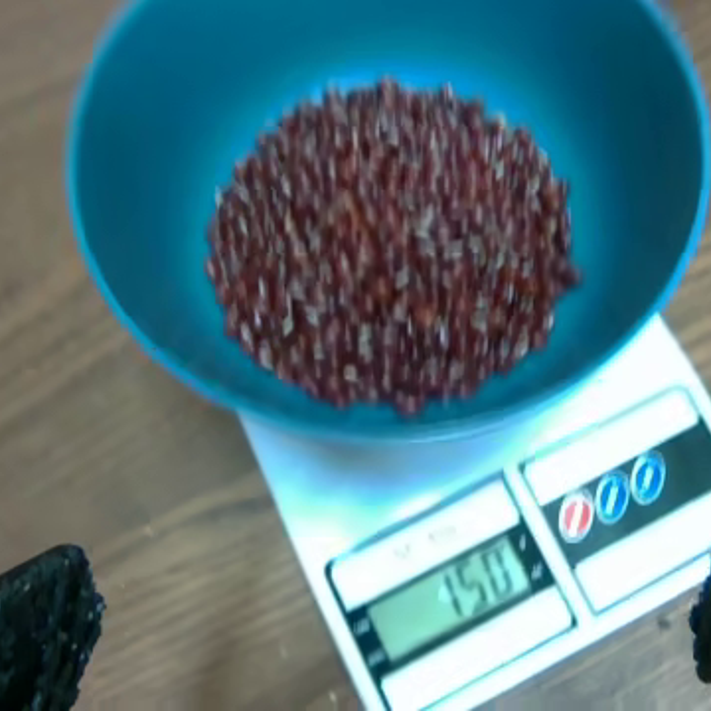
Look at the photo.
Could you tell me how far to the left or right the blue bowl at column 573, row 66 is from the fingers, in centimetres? 5.3 centimetres right.
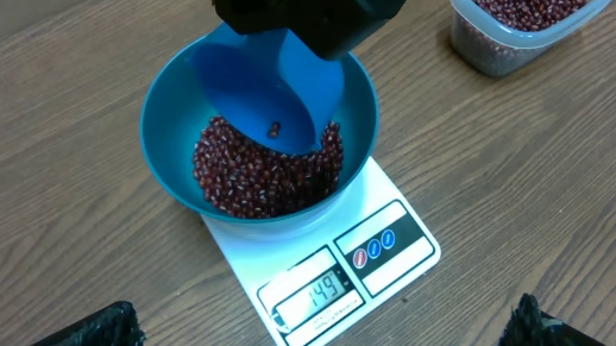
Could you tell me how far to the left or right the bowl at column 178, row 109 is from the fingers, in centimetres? 11.9 centimetres left.
